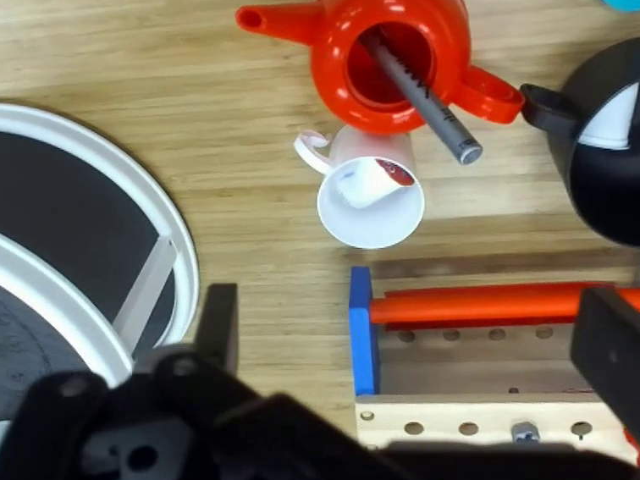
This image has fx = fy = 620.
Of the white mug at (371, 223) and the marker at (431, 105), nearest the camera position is the marker.
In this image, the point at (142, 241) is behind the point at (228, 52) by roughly eighty-two millimetres.
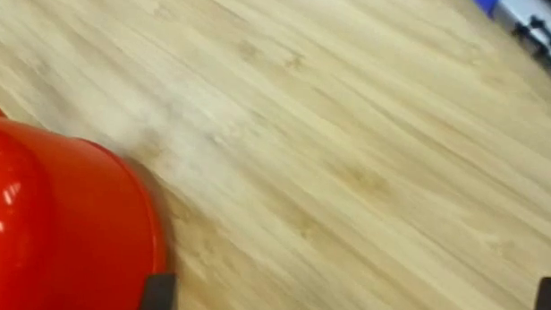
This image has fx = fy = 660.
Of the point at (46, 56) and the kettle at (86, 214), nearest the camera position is the kettle at (86, 214).
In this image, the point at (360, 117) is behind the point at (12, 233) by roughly fifty-two millimetres.
